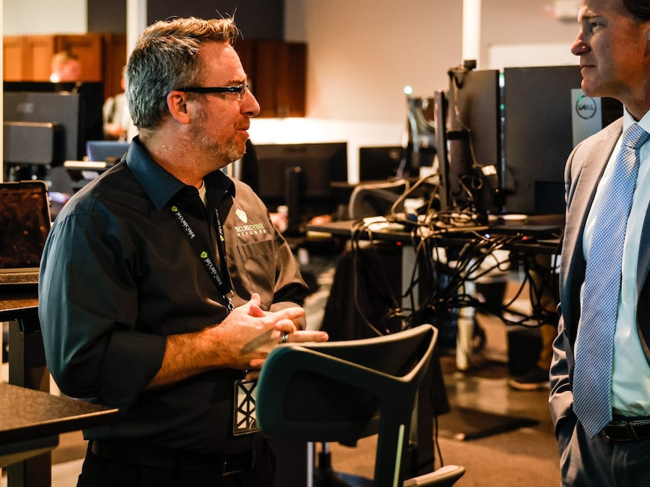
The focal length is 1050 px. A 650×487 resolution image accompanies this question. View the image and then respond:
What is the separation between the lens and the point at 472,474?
4080mm

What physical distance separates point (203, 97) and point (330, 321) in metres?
1.91

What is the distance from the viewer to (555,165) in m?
3.20

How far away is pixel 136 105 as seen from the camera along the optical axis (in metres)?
1.84

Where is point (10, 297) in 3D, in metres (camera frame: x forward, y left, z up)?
(2.17, 0.66, -0.11)

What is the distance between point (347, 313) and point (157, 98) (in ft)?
6.22

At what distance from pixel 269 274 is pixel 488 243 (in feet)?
3.74

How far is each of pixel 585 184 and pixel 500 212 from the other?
4.82 ft

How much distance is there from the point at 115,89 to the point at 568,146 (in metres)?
6.66

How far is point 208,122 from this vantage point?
71.2 inches

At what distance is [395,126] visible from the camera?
9.82m

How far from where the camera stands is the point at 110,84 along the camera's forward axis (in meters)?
9.10

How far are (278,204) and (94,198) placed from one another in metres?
4.05

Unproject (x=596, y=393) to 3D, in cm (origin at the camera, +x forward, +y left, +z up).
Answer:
(167, -43, -24)

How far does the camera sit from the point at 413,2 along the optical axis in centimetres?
970

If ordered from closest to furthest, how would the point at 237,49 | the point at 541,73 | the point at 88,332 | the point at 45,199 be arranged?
1. the point at 88,332
2. the point at 45,199
3. the point at 541,73
4. the point at 237,49

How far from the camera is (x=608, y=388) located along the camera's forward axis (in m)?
1.65

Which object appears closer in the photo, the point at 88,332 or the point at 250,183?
the point at 88,332

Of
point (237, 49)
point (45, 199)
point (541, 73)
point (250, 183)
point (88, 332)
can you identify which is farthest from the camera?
point (237, 49)

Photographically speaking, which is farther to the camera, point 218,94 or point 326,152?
point 326,152

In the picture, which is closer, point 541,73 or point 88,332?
point 88,332

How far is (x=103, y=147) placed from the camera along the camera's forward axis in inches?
175

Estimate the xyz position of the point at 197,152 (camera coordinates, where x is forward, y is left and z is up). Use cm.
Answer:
(182, 22, 16)
